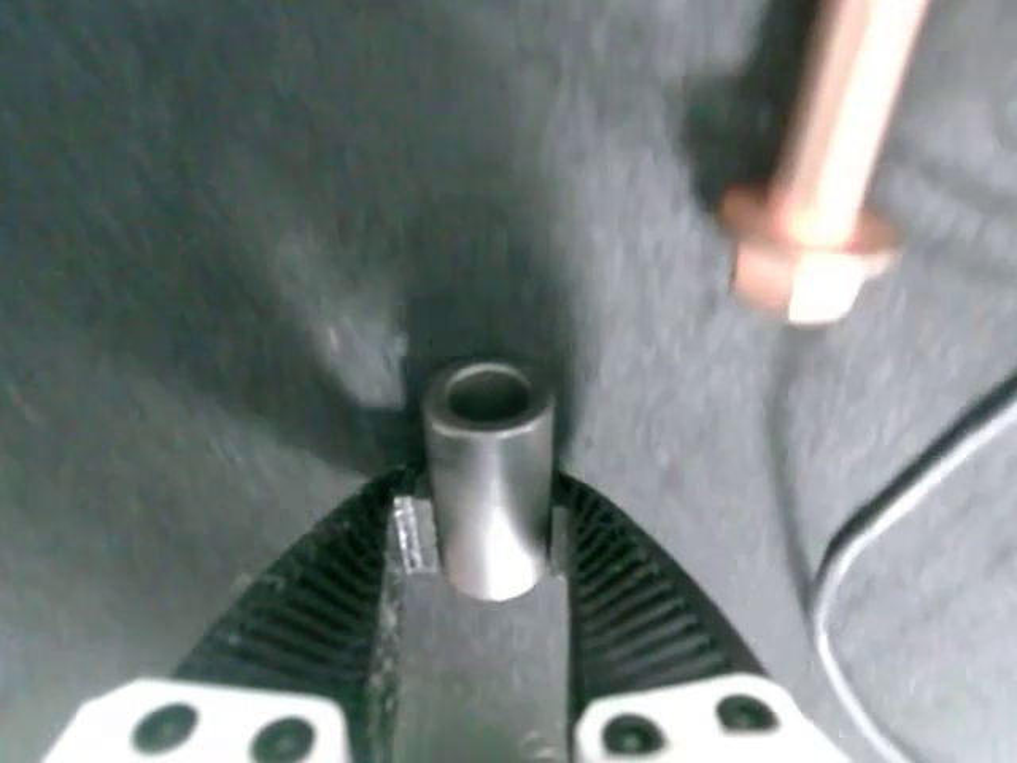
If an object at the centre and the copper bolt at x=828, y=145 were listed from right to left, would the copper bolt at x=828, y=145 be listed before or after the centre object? Before.
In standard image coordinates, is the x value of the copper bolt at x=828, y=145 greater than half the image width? Yes.
